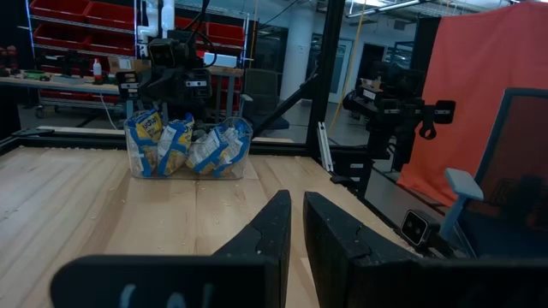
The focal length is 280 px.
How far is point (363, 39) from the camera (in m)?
4.74
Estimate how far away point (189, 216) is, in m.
0.45
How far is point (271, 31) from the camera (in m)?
4.68
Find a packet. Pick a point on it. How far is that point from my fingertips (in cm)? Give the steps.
Where the fingertips would meet: at (301, 205), depth: about 11.0 cm
Packet: at (175, 139), depth: about 53.3 cm
Ahead = object depth - fingertip depth = 53.3 - 11.0 = 42.3 cm
Right of the fingertips: about -20.2 cm
Down from the fingertips: about -5.2 cm
Distance = sqrt(ahead^2 + right^2 + down^2) = sqrt(42.3^2 + (-20.2)^2 + (-5.2)^2) = 47.2 cm
